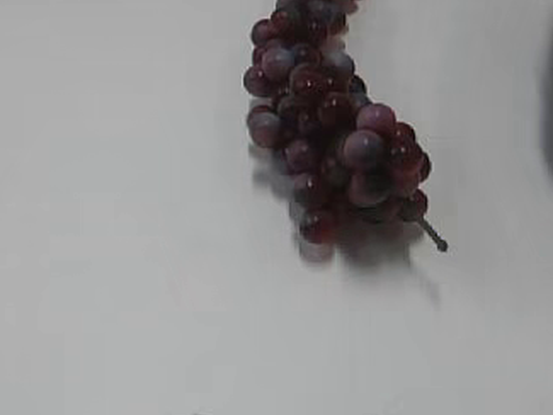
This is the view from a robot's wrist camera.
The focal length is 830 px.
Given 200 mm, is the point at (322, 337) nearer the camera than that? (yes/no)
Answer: No
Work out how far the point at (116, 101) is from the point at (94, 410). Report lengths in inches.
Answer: Going straight from the point at (116, 101) to the point at (94, 410) covers 7.7 in.
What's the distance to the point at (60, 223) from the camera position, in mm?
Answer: Relative to the camera, the point at (60, 223) sits at a depth of 422 mm.
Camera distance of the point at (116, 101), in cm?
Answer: From the lens, the point at (116, 101) is about 48.2 cm away.
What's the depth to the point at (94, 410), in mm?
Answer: From the viewpoint of this photo, the point at (94, 410) is 354 mm away.
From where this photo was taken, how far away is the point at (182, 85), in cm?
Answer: The distance between the lens and the point at (182, 85) is 49.1 cm.
